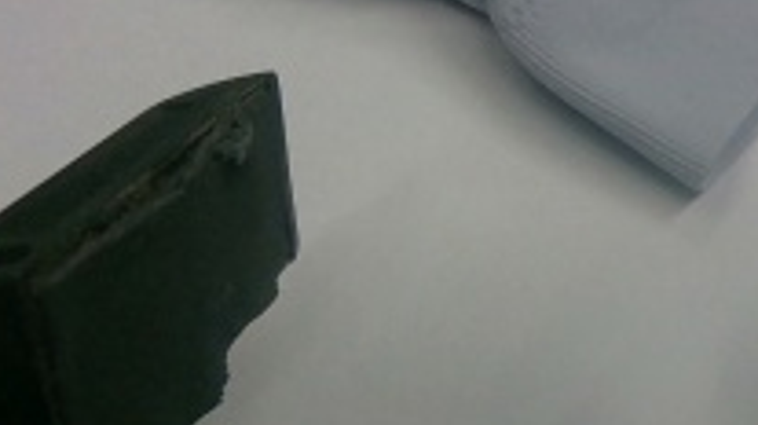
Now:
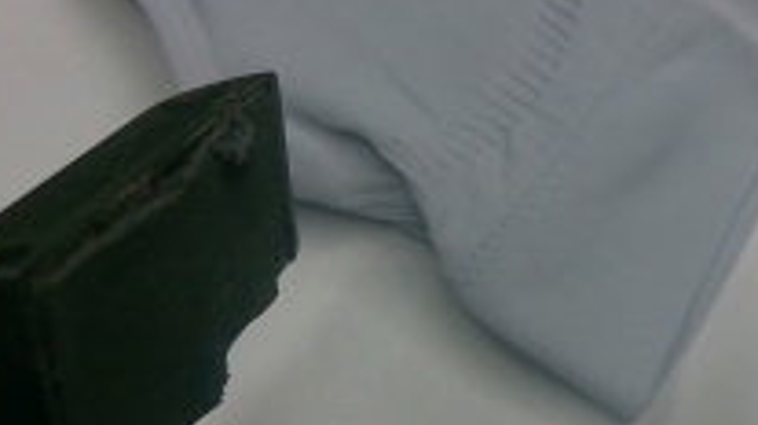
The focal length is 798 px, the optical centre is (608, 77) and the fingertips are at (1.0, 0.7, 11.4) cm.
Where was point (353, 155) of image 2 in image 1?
out of view
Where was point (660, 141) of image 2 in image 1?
out of view
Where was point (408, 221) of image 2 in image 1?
out of view
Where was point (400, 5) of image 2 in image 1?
out of view
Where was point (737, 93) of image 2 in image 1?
out of view
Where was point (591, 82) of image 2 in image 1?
out of view
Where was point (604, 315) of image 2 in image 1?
[668, 86]
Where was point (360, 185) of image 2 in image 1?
out of view
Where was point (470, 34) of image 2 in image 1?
out of view
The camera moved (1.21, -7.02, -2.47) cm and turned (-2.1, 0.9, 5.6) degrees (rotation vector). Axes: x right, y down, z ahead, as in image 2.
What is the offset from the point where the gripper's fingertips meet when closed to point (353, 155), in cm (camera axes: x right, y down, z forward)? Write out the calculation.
Match in image 1: out of view, so can't triangulate
Estimated depth ≈ 22.5 cm
Right of the camera = (x − centre x) × depth ÷ focal length = (353 − 608) × 22.5 ÷ 798 = -7.2 cm
Down from the camera = (y − centre y) × depth ÷ focal length = (155 − 77) × 22.5 ÷ 798 = 2.2 cm
Offset = (right, down, depth) − fingertips = (-7.2, 2.2, 22.5) − (1.0, 0.7, 11.4) = (-8.2, 1.5, 11.1) cm
Is that point where the fingertips would close? no
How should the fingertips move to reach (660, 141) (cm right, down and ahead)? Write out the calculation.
Match in image 1: out of view, so can't triangulate
Estimated depth ≈ 25.1 cm
Right of the camera = (x − centre x) × depth ÷ focal length = (660 − 608) × 25.1 ÷ 798 = 1.6 cm
Down from the camera = (y − centre y) × depth ÷ focal length = (141 − 77) × 25.1 ÷ 798 = 2.0 cm
Offset = (right, down, depth) − fingertips = (1.6, 2.0, 25.1) − (1.0, 0.7, 11.4) = (0.6, 1.3, 13.7) cm
Is that point where the fingertips would close? no
